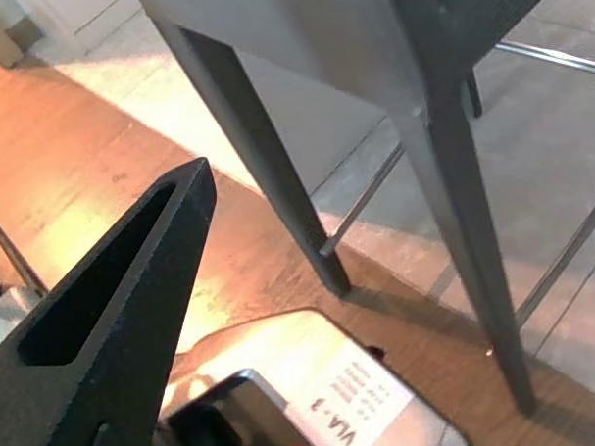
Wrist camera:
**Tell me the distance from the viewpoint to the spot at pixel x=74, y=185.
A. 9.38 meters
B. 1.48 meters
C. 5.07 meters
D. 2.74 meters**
B. 1.48 meters

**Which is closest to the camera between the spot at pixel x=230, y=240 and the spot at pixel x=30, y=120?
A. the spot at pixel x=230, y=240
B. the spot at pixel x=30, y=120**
A. the spot at pixel x=230, y=240

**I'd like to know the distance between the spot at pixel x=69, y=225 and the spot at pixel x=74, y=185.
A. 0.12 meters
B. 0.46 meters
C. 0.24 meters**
A. 0.12 meters

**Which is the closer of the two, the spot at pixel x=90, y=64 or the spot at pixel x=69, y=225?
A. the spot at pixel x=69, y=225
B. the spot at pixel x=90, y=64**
A. the spot at pixel x=69, y=225

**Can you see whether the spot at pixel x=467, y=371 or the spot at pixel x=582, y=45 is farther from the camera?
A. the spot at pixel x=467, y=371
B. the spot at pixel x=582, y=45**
B. the spot at pixel x=582, y=45

